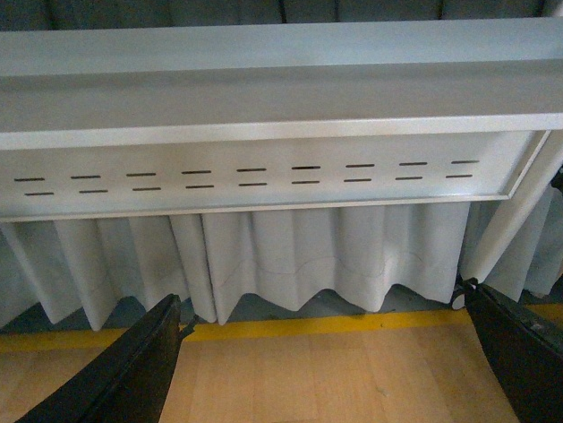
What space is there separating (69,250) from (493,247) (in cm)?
80.7

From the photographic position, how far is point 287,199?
597mm

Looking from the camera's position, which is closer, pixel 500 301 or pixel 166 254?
pixel 500 301

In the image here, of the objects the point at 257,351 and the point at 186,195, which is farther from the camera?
the point at 257,351

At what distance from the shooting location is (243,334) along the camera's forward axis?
0.76 m

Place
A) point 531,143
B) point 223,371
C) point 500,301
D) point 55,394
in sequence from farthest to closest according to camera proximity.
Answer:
point 223,371
point 531,143
point 500,301
point 55,394

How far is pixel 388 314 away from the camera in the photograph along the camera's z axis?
2.611 ft

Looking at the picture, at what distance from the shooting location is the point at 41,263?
702mm

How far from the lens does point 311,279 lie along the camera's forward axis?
30.11 inches

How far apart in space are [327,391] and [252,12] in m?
0.66

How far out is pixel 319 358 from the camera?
2.345 feet

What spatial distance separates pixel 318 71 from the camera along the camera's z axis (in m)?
0.53

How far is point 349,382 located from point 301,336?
134 millimetres

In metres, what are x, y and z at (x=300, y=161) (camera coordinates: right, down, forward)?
(0.028, -0.075, 0.541)

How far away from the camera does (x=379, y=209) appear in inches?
26.34

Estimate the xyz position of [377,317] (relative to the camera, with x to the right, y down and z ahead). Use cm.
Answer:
(21.4, 23.7, 79.1)

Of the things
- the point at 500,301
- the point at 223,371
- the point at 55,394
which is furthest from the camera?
the point at 223,371

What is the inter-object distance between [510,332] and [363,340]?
2.351 ft

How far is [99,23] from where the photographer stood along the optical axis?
1.775 ft

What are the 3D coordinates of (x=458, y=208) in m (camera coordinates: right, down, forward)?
(0.337, -0.006, 0.675)

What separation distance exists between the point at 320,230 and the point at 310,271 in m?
0.10

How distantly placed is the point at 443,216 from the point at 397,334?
0.27 m
